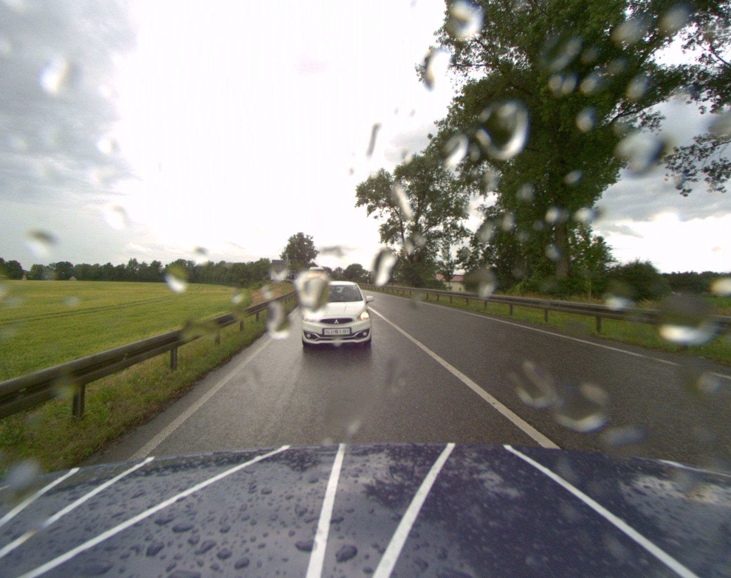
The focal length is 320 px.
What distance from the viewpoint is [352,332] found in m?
6.83

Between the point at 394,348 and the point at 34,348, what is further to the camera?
the point at 34,348

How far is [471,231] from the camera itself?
55261mm

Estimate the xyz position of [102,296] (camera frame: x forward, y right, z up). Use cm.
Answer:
(5011, -4347, -113)

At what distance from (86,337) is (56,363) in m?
7.06

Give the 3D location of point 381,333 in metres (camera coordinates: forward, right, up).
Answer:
(9.74, 0.46, -1.34)

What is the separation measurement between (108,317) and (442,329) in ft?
88.4

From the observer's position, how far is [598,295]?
22997 millimetres

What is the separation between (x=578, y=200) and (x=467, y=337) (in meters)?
19.7

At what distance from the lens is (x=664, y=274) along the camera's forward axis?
38.7m

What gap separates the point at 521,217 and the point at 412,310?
49.9 feet

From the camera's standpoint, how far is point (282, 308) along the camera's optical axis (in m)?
17.1

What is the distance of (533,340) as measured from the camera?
27.3 ft

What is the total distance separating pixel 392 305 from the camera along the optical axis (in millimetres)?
18916

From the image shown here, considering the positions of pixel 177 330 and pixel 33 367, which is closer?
pixel 33 367

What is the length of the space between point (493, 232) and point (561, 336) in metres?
47.0

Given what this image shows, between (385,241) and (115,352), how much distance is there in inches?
1785

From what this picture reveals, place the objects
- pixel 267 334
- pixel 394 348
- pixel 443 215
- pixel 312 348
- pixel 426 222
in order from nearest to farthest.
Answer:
pixel 312 348 → pixel 394 348 → pixel 267 334 → pixel 443 215 → pixel 426 222

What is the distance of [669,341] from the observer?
8429 mm

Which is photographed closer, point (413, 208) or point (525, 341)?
point (525, 341)

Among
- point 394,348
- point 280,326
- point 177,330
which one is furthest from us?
point 177,330

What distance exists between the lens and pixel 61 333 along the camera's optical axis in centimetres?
1705

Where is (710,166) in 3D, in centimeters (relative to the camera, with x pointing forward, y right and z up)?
(2238, 2243, 800)
